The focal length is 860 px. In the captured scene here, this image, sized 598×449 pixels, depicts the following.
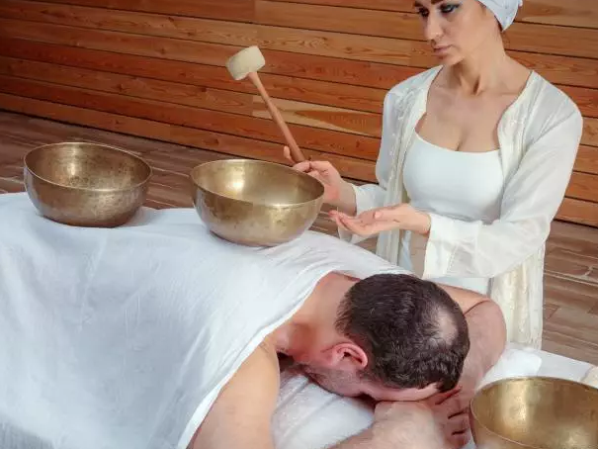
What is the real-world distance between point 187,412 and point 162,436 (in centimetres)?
6

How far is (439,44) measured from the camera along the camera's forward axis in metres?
2.01

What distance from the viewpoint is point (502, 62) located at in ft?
6.92

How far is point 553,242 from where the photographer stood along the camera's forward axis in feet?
13.6

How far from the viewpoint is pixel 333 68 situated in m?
4.87

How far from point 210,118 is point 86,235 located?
3.86m

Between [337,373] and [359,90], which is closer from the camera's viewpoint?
[337,373]

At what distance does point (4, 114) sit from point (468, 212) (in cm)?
485

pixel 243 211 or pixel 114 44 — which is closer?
pixel 243 211

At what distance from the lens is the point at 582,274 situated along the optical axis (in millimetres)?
3811

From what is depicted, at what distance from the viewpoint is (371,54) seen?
473cm

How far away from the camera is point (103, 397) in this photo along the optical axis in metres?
1.49

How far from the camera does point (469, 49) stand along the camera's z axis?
203cm

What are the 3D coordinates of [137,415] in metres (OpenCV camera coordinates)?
(-0.28, 0.33, 1.44)

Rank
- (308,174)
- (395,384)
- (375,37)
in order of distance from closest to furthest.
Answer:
(395,384) → (308,174) → (375,37)

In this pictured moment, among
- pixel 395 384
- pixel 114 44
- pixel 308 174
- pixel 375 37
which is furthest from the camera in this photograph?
pixel 114 44

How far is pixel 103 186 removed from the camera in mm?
1993

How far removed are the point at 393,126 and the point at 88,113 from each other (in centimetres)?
410

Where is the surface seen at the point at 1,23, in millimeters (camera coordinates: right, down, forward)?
(-2141, -1447, 6121)

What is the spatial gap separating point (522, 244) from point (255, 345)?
0.82 meters

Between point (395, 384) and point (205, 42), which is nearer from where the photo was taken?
point (395, 384)

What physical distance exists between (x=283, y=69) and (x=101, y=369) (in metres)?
3.74

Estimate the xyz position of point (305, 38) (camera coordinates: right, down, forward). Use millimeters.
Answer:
(36, -1055, 4925)
